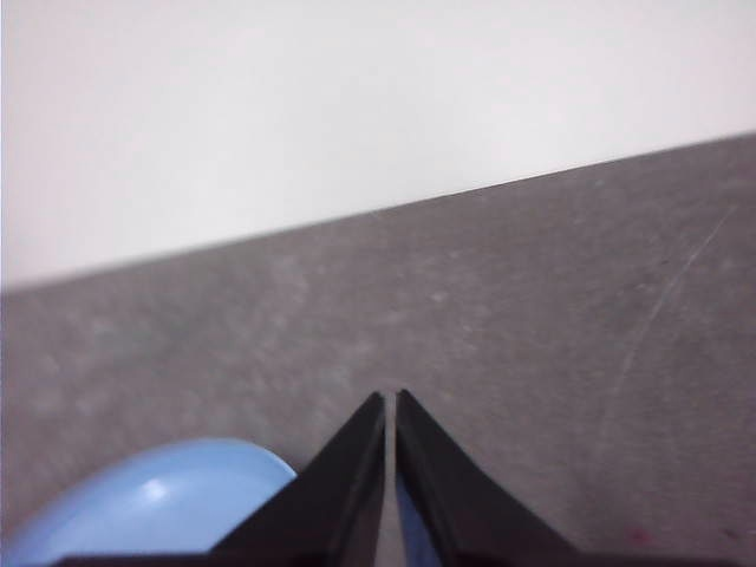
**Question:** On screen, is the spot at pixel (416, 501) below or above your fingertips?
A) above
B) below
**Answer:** B)

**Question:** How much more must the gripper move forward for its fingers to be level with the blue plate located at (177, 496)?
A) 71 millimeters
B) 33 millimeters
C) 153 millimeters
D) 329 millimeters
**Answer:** C)

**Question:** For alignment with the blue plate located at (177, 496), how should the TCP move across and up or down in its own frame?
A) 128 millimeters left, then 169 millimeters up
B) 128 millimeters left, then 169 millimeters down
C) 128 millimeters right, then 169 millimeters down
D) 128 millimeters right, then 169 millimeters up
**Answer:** B)

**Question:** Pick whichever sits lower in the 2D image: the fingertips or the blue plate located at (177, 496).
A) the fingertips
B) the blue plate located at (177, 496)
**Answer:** B)

